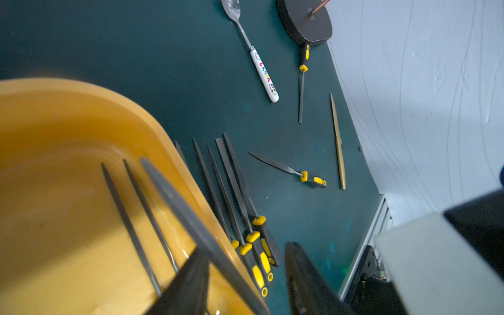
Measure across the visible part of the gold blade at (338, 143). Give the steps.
Physical size: about 20.7 cm
Opposite edges: (333, 97), (343, 189)
Apparent size = sqrt((343 - 333)^2 + (189 - 97)^2) = 93 px
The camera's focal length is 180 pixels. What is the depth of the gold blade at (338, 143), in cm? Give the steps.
Depth = focal length * physical size / apparent size = 180 * 20.7 / 93 = 40.1 cm
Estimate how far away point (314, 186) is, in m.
0.318
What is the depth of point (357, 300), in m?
0.328
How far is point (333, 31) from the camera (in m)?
0.470
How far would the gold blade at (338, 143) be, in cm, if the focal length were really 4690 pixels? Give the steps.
Depth = focal length * physical size / apparent size = 4690 * 20.7 / 93 = 1043.9 cm
